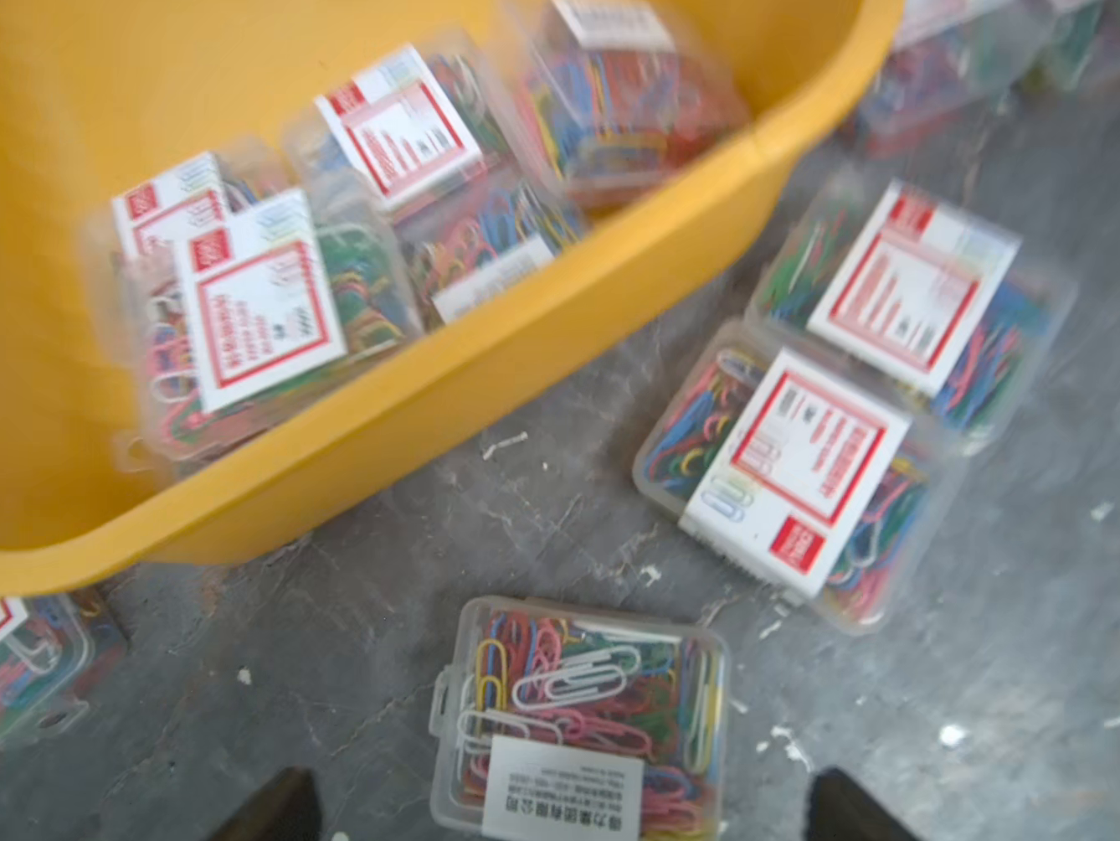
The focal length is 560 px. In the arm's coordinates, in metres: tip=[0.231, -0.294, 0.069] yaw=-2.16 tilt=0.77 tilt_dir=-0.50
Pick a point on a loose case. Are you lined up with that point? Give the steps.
Loose case: pixel (582, 726)
Spot straight below the gripper: (578, 749)
Offset right in the picture ≈ 0.001 m
Offset up in the picture ≈ 0.004 m
Picture right, in the arm's axes = (cos(yaw), sin(yaw)) = (cos(-2.16), sin(-2.16)) = (-0.556, -0.831)
Picture up, in the arm's axes = (-sin(yaw), cos(yaw)) = (0.831, -0.556)
Move = offset right × picture right + offset up × picture up = 0.001 × (-0.556, -0.831) + 0.004 × (0.831, -0.556) = (0.003, -0.003) m
Goal = tip + move = (0.231, -0.294) + (0.003, -0.003) = (0.234, -0.297) m
Distance to move = √(0.003² + (-0.003)²) = 0.004 m
Lined up (within 0.02 m)? 0.004 < 0.02, so yes
